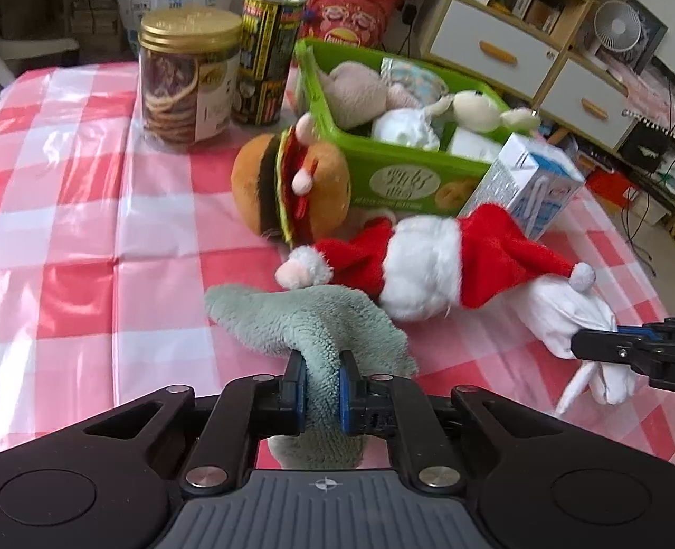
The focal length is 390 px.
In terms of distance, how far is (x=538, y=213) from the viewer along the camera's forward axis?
11.07 inches

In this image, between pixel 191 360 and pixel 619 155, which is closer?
pixel 191 360

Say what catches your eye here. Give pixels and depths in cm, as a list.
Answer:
- yellow-black can (268, 55): 29.6 cm
- burger plush (295, 187): 21.4 cm
- red-and-white Santa plush (432, 261): 21.8 cm
- gold-lidded jar (187, 76): 25.2 cm
- grey-green fluffy cloth (311, 319): 14.4 cm
- pink checked tablecloth (63, 230): 22.7 cm

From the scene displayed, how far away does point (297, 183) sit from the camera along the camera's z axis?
8.39 inches

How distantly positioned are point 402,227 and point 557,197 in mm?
141

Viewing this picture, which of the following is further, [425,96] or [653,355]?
[425,96]

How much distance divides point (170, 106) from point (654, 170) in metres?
1.563

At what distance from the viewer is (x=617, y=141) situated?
1.067 meters

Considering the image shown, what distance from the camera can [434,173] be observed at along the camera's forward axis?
294 mm

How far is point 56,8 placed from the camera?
39.34 inches

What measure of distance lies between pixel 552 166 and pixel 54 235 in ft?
1.177

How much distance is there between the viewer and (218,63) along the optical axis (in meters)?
0.257

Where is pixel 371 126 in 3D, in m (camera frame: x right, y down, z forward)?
(0.035, -0.152, 0.386)

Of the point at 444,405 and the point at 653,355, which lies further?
the point at 653,355

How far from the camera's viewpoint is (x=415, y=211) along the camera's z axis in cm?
33.0

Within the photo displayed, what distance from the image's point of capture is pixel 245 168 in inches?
8.99

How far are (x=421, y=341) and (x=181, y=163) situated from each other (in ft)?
0.757

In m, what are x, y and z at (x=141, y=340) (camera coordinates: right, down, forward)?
(-0.111, 0.038, 0.204)
